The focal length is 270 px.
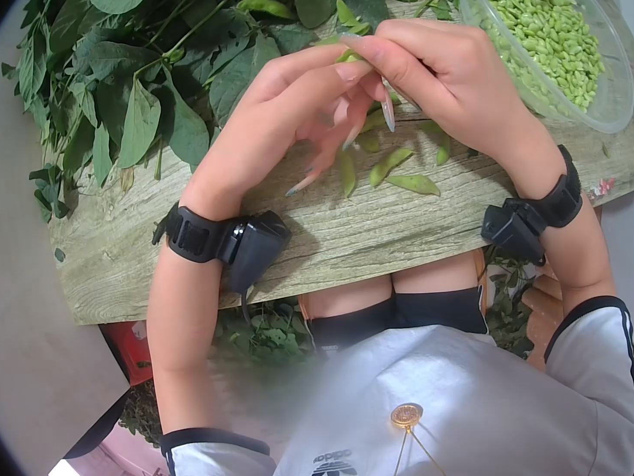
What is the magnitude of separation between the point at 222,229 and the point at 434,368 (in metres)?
0.254

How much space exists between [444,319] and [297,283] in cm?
38.7

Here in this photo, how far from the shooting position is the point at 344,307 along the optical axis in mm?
442

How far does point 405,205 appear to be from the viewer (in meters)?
0.214

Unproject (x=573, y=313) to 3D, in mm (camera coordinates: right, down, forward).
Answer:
(260, 83, 167)

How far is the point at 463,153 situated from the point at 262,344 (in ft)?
3.032

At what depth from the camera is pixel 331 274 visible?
0.235 meters

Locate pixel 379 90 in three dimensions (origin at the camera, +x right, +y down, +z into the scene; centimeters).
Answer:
(3.5, -8.8, 13.8)

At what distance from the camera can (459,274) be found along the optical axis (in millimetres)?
455

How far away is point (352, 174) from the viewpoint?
21.0cm

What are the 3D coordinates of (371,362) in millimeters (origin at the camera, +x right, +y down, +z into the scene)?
(69, 166, 321)

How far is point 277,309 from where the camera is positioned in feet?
2.815

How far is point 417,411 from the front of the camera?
0.209 m

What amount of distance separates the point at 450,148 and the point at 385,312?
0.348 meters

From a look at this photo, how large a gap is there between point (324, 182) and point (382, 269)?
9.0 centimetres

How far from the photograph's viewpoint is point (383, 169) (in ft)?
0.669

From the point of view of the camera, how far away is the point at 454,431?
0.559 feet

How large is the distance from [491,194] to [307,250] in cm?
17.6
